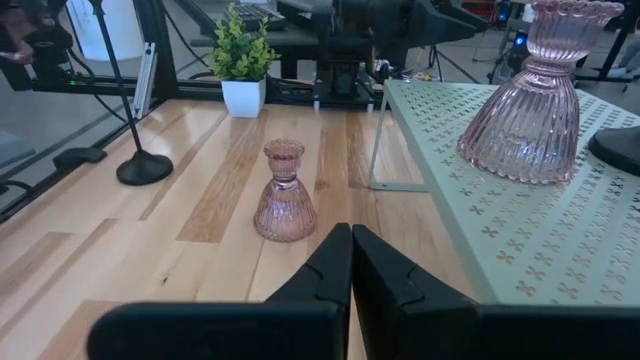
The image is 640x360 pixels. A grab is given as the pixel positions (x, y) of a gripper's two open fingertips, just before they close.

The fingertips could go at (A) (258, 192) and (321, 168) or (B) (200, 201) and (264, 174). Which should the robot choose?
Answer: A

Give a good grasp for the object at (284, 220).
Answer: [[253, 179], [314, 178]]

